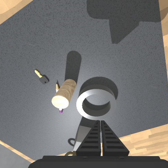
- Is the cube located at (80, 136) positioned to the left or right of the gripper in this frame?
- Left.
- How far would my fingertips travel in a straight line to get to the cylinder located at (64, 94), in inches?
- 3.2 in.
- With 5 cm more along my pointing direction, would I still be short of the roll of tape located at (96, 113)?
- Yes.
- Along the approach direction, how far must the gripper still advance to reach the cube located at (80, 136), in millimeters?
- 72 mm.
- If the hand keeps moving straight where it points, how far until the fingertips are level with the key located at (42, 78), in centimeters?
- 10.8 cm.
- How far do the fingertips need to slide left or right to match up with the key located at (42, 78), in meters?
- Left by 0.137 m.
